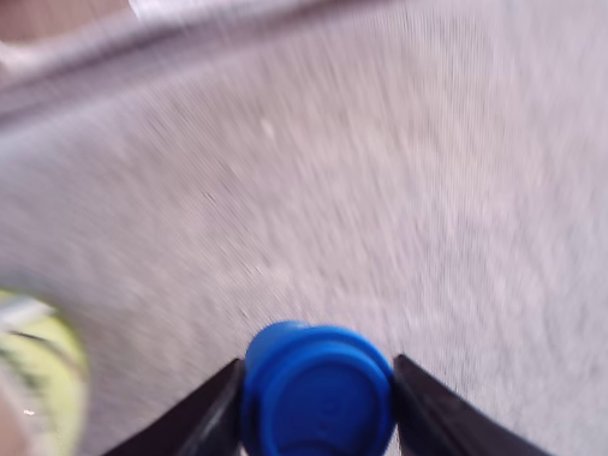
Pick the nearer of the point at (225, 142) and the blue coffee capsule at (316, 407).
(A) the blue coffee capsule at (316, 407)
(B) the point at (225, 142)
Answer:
(A) the blue coffee capsule at (316, 407)
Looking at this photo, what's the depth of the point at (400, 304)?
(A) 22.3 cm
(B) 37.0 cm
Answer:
(A) 22.3 cm
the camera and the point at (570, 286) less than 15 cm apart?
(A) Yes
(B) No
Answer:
(B) No
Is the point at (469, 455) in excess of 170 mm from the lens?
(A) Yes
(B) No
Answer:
(B) No
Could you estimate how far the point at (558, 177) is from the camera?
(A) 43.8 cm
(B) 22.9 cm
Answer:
(B) 22.9 cm
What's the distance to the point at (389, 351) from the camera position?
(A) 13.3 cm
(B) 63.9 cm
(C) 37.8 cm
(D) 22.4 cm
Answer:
(D) 22.4 cm
